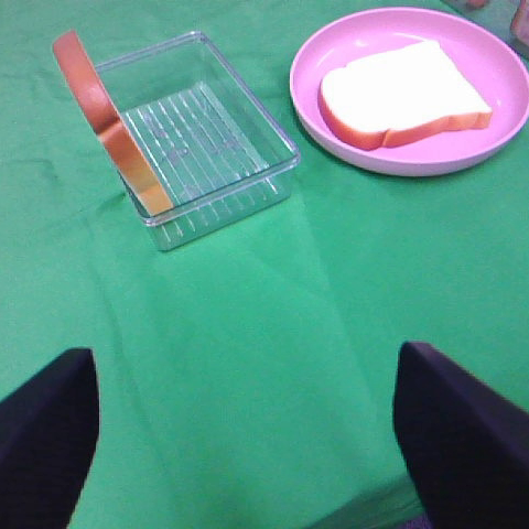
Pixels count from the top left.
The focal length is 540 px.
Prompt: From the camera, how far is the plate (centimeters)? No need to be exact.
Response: 51 centimeters

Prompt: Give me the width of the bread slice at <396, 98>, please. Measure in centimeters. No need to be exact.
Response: 13 centimeters

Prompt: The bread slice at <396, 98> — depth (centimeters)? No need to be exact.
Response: 48 centimeters

